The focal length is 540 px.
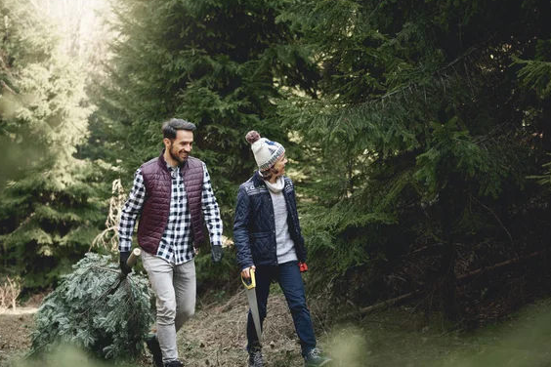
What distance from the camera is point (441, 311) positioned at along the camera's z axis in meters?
5.74

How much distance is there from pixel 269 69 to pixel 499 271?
16.7 ft

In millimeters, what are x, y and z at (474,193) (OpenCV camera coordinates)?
(2030, 105, 5459)

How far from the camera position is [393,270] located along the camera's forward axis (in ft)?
21.6

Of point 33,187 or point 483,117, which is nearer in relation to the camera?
point 483,117

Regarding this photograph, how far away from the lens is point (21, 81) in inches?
589

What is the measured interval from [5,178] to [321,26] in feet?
43.1

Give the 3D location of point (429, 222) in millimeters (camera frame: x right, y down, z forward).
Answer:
(1682, 422, 5851)

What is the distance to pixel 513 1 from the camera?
5076 millimetres

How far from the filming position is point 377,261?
20.3 feet

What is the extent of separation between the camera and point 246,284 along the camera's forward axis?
4812 millimetres

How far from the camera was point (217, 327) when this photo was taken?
7.89 metres

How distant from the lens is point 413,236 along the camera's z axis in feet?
20.1

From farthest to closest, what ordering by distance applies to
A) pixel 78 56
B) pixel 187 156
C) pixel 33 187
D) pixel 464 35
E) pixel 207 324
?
pixel 78 56, pixel 33 187, pixel 207 324, pixel 464 35, pixel 187 156

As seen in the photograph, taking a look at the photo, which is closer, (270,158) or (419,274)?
(270,158)

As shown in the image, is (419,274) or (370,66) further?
(419,274)

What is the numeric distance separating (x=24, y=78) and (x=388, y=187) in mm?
12602

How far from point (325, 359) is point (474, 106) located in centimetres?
292

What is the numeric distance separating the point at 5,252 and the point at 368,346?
1406cm

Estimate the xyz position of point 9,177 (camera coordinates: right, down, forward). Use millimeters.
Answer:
(-7636, -183, 15460)

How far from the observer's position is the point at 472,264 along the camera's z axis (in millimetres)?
6710

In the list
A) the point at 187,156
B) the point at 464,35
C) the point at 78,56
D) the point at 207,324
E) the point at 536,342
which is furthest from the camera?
the point at 78,56

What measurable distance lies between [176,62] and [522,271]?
6160 millimetres
